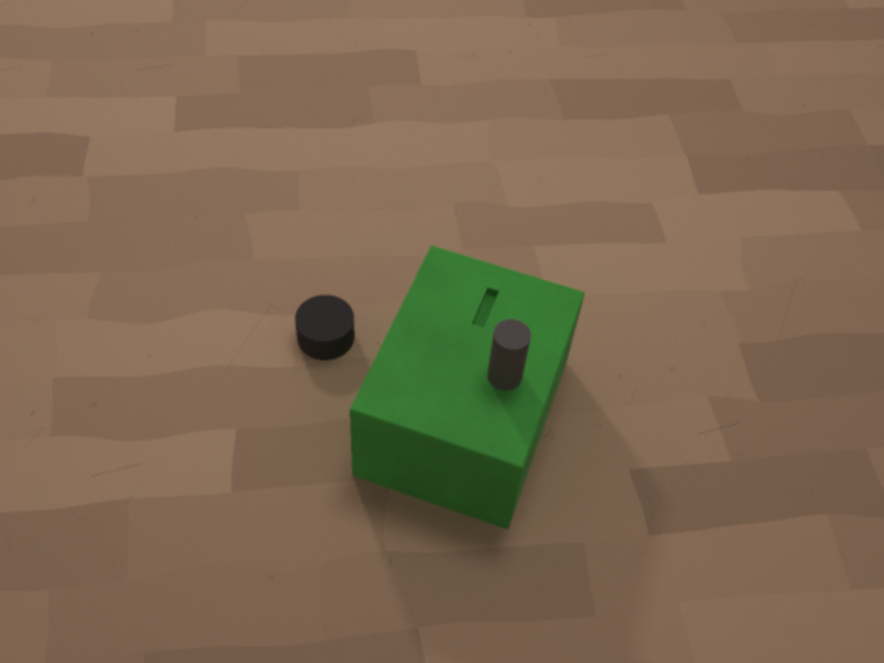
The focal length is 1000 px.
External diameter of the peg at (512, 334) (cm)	1.4 cm
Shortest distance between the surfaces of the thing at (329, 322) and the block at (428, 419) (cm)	2.5 cm
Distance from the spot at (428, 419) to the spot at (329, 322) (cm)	9.1 cm
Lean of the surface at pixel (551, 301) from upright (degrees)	90 deg
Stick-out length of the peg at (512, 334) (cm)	2.7 cm
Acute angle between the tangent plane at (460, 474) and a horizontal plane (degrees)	90 deg
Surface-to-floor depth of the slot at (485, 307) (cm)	0.4 cm
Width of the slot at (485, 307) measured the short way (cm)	0.5 cm
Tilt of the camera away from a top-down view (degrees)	37 deg
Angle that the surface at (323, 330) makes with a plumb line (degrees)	90 deg
